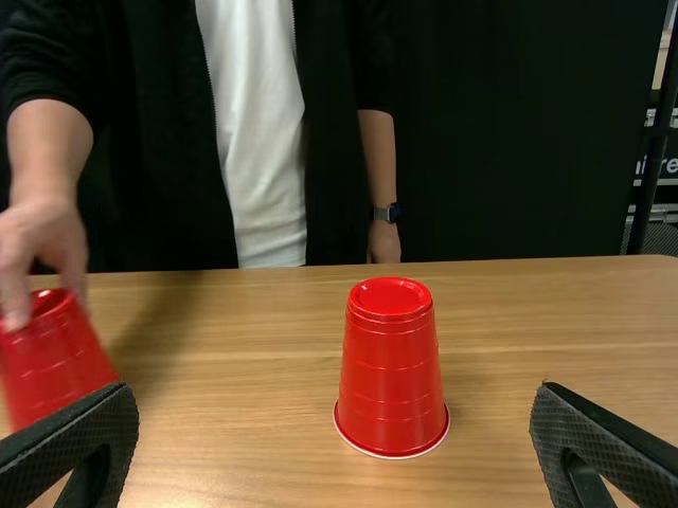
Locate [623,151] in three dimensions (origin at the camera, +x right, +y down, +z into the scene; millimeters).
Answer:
(618, -221, 862)

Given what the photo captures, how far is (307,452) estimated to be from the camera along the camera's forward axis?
318 mm

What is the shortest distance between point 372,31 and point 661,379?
574mm

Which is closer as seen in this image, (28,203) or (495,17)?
(28,203)

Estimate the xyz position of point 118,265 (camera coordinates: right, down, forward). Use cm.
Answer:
(-39.0, 1.7, 74.4)

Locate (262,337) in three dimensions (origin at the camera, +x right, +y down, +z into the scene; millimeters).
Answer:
(-80, 93, 472)

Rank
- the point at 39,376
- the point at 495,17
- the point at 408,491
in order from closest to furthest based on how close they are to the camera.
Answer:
the point at 408,491 → the point at 39,376 → the point at 495,17

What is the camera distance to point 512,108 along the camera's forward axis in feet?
2.671

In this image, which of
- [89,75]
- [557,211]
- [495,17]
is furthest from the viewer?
[557,211]

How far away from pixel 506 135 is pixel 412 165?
20.2cm

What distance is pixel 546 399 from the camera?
8.8 centimetres

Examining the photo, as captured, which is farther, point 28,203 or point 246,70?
point 246,70

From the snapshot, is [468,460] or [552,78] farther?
[552,78]

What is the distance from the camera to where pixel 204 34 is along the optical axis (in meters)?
0.568

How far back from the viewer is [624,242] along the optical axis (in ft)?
3.359

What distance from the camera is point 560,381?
373 mm

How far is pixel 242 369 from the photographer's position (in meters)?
0.419

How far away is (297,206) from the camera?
66.7cm

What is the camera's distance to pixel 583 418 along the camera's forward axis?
74 millimetres

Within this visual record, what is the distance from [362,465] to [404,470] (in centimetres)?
3.0

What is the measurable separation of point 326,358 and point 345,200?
1.001 feet

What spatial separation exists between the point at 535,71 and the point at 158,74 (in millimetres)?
686

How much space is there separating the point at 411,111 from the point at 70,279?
2.143 feet
